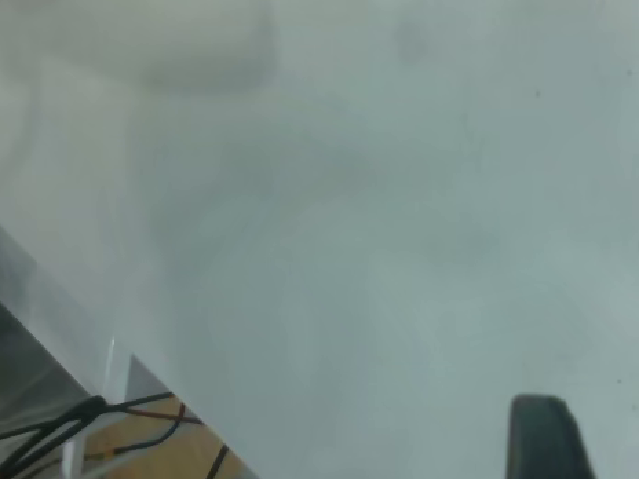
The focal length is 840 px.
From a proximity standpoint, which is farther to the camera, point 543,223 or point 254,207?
point 254,207

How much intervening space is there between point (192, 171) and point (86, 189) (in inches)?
3.14

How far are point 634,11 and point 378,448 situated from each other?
0.172 metres

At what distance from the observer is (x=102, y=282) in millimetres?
402

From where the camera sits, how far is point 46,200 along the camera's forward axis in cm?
41.8

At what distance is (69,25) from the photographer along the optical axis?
366 millimetres

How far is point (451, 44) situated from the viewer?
0.238 m

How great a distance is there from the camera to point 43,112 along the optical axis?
15.69 inches

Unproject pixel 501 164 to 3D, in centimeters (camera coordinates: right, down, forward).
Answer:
(5.2, -2.1, 23.6)

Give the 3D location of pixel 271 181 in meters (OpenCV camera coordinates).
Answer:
(-0.017, -0.021, 0.303)

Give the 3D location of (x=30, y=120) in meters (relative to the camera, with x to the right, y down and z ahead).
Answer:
(-0.136, -0.057, 0.408)

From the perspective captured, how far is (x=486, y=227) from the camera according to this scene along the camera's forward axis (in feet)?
0.801

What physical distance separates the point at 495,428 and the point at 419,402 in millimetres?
29

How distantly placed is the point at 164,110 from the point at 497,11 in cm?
15.6

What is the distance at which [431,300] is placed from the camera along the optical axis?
0.871ft

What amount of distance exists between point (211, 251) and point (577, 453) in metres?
0.248

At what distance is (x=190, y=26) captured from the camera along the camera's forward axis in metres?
0.314

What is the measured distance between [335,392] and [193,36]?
0.142 m

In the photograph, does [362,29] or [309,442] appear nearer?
[362,29]

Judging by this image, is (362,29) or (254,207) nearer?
(362,29)

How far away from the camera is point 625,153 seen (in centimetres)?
21.0
